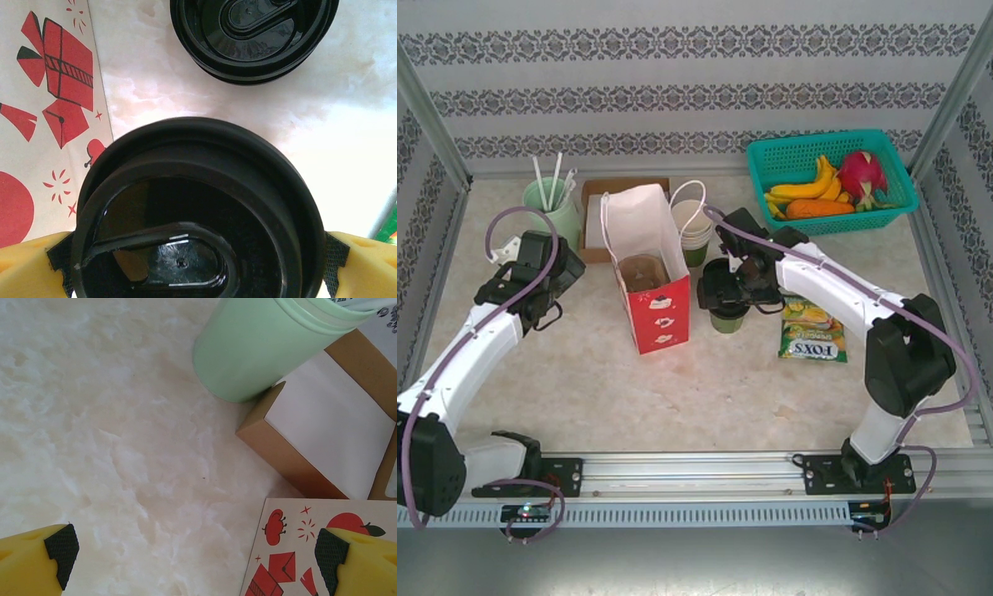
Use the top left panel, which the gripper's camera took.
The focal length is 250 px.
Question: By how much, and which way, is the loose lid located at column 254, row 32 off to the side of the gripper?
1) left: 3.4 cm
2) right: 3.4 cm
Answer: 2)

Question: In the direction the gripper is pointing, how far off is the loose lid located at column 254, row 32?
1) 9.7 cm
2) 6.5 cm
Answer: 1)

